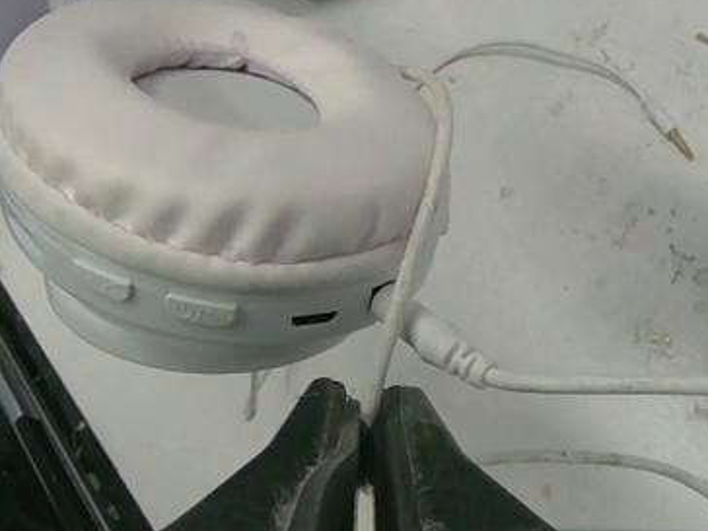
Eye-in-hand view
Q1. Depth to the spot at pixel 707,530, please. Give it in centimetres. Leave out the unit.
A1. 29.6

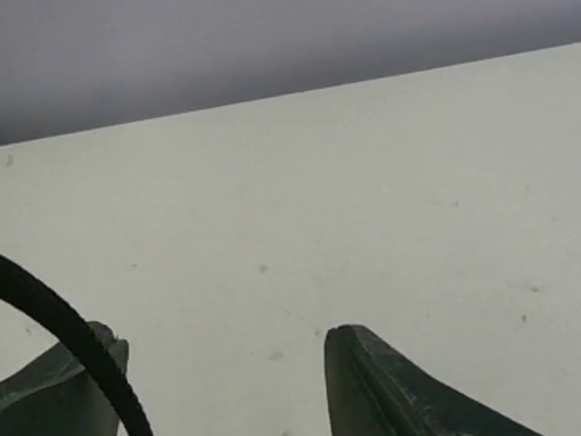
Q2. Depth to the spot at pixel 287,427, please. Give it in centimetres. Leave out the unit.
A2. 39.8

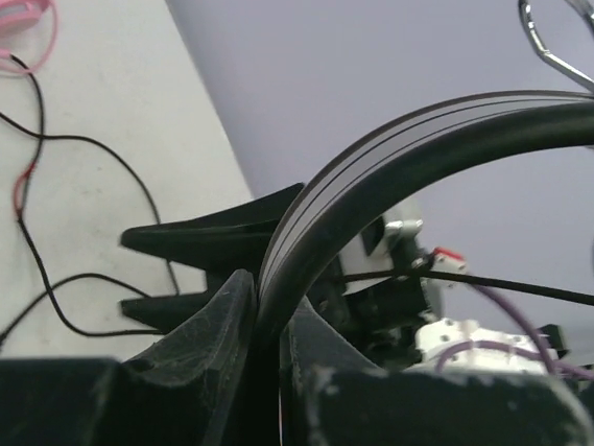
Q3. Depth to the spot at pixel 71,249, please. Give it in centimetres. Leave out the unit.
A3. 49.4

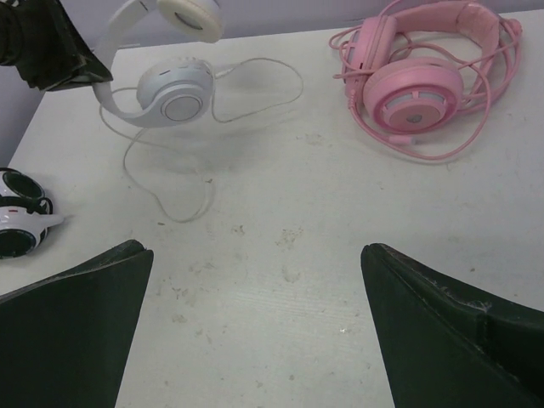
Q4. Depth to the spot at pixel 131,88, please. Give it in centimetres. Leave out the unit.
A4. 67.1

